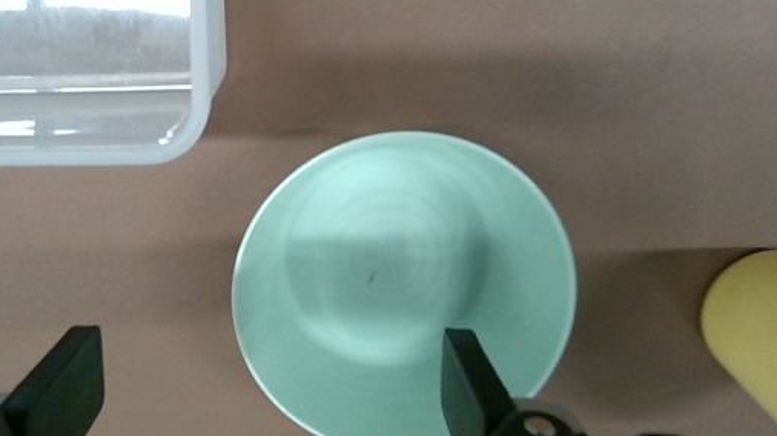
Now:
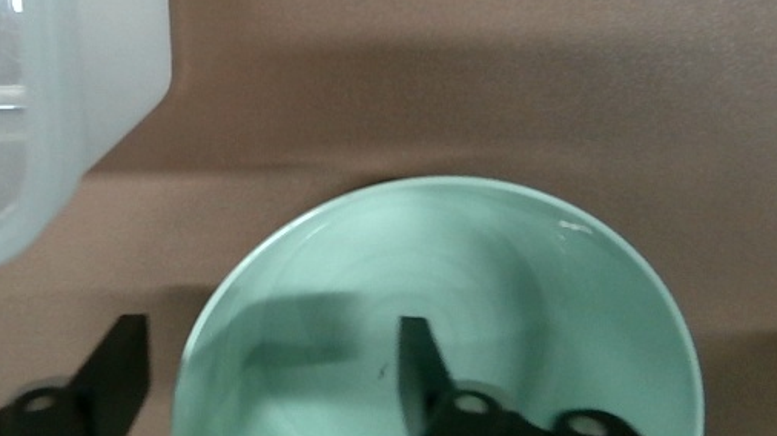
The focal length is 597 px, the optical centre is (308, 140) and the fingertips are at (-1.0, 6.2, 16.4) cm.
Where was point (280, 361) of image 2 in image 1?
[300, 268]
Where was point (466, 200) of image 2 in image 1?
[428, 153]
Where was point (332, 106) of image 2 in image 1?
[336, 89]
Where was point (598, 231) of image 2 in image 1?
[512, 172]
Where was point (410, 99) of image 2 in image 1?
[392, 85]
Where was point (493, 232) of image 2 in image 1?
[448, 177]
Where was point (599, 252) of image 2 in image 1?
[515, 189]
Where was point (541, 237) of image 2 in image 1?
[480, 180]
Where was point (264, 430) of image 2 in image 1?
[290, 318]
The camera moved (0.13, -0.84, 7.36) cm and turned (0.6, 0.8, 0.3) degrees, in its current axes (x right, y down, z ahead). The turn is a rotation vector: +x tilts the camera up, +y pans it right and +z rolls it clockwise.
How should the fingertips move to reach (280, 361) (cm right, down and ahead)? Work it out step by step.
In image 1: (300, 268)
Lens distortion: small
Corrected for the turn = (300, 268) rotated by (-0.6, -0.8, -0.3) degrees = (292, 275)
Shift in y = 275 - 361 = -86 px
Pixels from centre = 275 - 140 = 135 px
Depth = (focal length × move down - pixels from centre × move ahead) / shift = (597 × (-0.84) - 135 × 7.36) / (-86) = (-501.48 - 993.6) / (-86) = -1495.08 / (-86) = 17.4 cm
Right of the camera = (x - centre x) × depth / focal length = (280 - 308) × 17.4 / 597 = -0.8 cm
Down from the camera = (y - centre y) × depth / focal length = (361 - 140) × 17.4 / 597 = 6.4 cm
Offset = (right, down, depth) - fingertips = (-0.8, 6.4, 17.4) - (-1.0, 6.2, 16.4) = (0.2, 0.2, 1.0) cm
If I closed now, would that point be between the fingertips? maybe
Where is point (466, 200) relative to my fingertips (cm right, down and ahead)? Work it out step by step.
In image 1: (428, 153)
Lens distortion: small
Corrected for the turn = (428, 153) rotated by (-0.6, -0.8, -0.3) degrees = (419, 159)
Shift in x = 419 - 466 = -47 px
Pixels from centre = 419 - 308 = 111 px
Depth = (focal length × move right - pixels from centre × move ahead) / shift = (597 × 0.13 - 111 × 7.36) / (-47) = (77.61 - 816.96) / (-47) = -739.35 / (-47) = 15.7 cm
Right of the camera = (x - centre x) × depth / focal length = (466 - 308) × 15.7 / 597 = 4.2 cm
Down from the camera = (y - centre y) × depth / focal length = (200 - 140) × 15.7 / 597 = 1.6 cm
Offset = (right, down, depth) - fingertips = (4.2, 1.6, 15.7) - (-1.0, 6.2, 16.4) = (5.2, -4.6, -0.7) cm
If I closed now, would that point be between the fingertips? no
